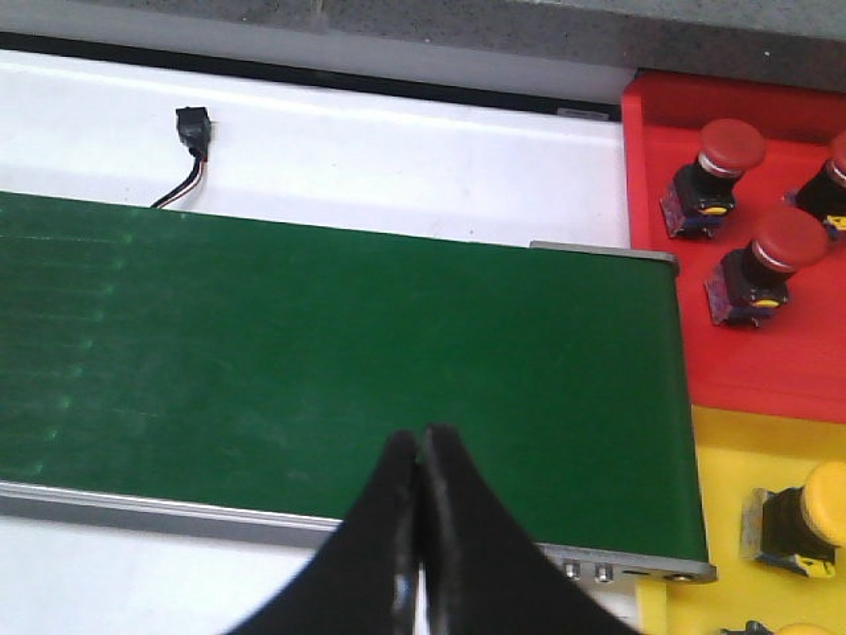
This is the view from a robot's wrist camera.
Q1. how far in front of the tool tip is the yellow button at pixel (x=824, y=495), along the approach
Round it.
A1. approximately 0.13 m

Q2. Must the end effector translate rightward to align with the yellow tray at pixel (x=747, y=450)? Return a boolean.
A2. true

Q3. how about the red button at pixel (x=732, y=144), up or down from the tool axis in the gripper cam?
A3. up

Q4. Could you tell me how far to the left or right the yellow button at pixel (x=824, y=495) is from the fingers? Round it.
A4. 0.17 m right

Q5. Determine the axial distance between the fingertips and the yellow tray at pixel (x=747, y=450). Round it.
A5. approximately 0.21 m

Q6. Say whether the red tray at pixel (x=785, y=367) is less than 0.7 m from the pincer tips. Return a boolean.
A6. true

Q7. Say whether the arm needs to shift left or right to align with the red button at pixel (x=732, y=144).
A7. right

